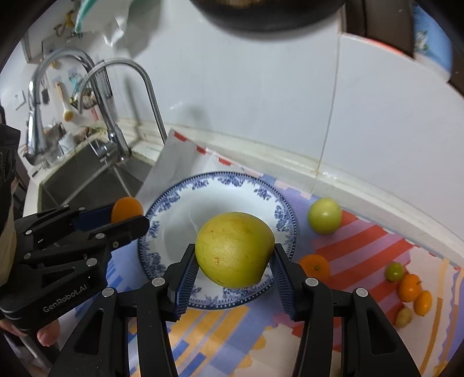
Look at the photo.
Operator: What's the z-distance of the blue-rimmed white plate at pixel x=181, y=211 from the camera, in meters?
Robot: The depth is 0.265 m.
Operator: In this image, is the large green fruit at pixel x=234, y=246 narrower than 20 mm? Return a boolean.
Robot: false
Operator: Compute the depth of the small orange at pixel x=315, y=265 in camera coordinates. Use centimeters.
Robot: That's 16.4 cm.
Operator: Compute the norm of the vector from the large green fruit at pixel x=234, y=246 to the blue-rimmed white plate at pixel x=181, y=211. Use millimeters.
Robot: Approximately 193 mm.
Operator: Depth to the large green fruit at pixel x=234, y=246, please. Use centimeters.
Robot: 9.0 cm from the camera.
